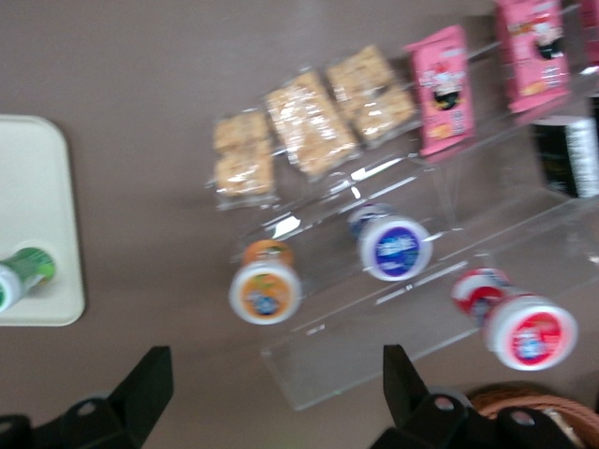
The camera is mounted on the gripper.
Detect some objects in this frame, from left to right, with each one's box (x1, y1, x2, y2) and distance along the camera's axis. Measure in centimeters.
1. white plastic tray: [0, 115, 85, 326]; 44.3 cm
2. white capped candy bottle: [0, 248, 56, 312]; 42.3 cm
3. wrapped cracker pack: [213, 109, 276, 210]; 40.6 cm
4. white capped candy bottle: [229, 239, 302, 325]; 30.6 cm
5. clear acrylic display rack: [233, 7, 599, 410]; 47.6 cm
6. wrapped cracker pack: [265, 70, 360, 180]; 40.6 cm
7. wrapped cracker pack: [327, 46, 416, 147]; 39.9 cm
8. white capped candy bottle: [348, 204, 432, 282]; 30.4 cm
9. pink snack package: [406, 25, 475, 156]; 36.9 cm
10. white capped candy bottle: [451, 268, 578, 371]; 26.0 cm
11. brown wicker basket: [470, 386, 599, 449]; 51.5 cm
12. pink snack package: [496, 0, 569, 112]; 36.8 cm

